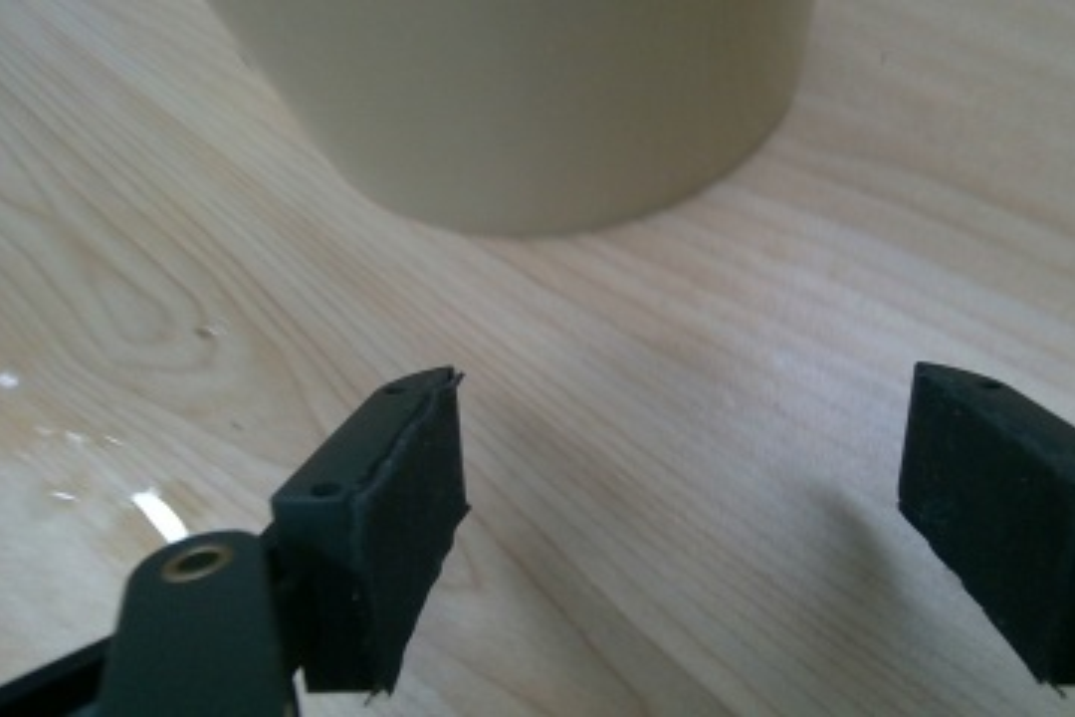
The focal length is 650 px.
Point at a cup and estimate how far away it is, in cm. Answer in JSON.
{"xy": [515, 115], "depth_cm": 11.5}
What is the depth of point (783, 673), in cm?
10.4
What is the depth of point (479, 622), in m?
0.109
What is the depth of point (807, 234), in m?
0.143
